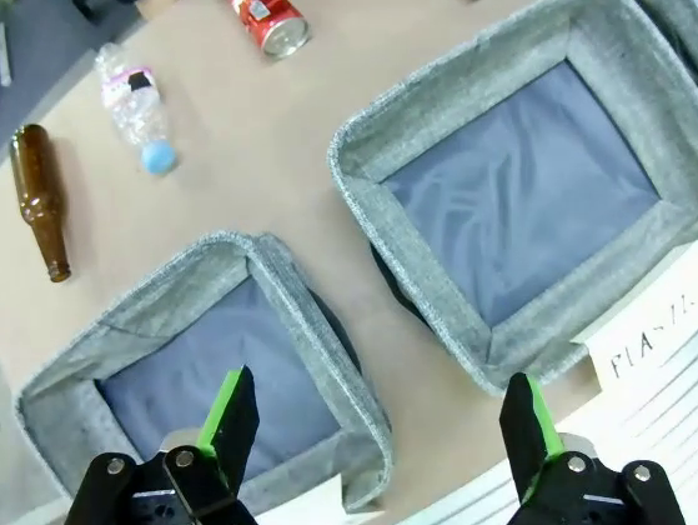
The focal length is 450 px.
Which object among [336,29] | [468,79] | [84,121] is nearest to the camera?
[468,79]

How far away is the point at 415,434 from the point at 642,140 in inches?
13.38

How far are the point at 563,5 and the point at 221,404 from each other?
0.36 meters

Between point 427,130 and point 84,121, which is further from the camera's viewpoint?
point 84,121

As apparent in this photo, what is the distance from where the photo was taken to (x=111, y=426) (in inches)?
15.94

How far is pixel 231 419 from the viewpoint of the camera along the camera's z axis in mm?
117

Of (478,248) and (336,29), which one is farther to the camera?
(336,29)

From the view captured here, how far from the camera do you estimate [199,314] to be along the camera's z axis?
40.8 cm

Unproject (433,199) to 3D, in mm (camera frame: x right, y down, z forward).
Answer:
(73, -54, 381)

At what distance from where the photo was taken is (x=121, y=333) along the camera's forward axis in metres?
0.35

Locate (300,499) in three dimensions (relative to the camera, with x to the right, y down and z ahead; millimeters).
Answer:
(-39, 189, 327)

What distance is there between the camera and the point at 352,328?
392mm

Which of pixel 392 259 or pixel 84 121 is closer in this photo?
pixel 392 259

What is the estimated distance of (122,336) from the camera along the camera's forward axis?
13.89 inches

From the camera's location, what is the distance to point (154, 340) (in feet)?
1.29

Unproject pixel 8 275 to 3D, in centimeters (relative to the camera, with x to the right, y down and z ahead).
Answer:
(-43.5, 1.4, 46.4)

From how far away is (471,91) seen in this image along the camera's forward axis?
1.152 ft

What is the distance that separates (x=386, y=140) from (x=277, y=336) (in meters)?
0.19

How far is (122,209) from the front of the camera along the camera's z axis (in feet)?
1.44

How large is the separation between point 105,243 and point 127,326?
145mm

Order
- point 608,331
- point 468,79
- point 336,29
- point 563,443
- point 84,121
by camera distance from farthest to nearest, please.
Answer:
point 84,121 → point 336,29 → point 468,79 → point 608,331 → point 563,443

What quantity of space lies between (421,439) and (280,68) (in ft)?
1.24

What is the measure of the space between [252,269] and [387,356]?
0.14 meters
